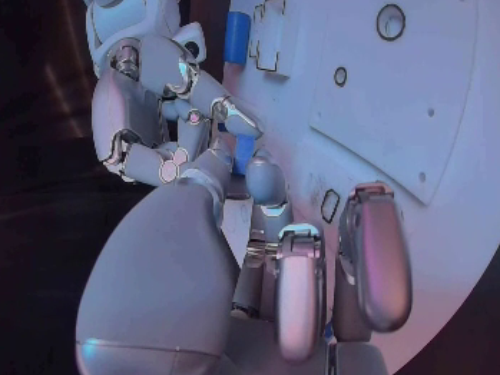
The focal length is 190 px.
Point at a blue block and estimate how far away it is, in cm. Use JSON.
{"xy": [237, 32], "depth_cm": 22.2}
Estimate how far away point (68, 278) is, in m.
0.572
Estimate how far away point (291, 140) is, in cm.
19.2
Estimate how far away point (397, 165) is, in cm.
9.2
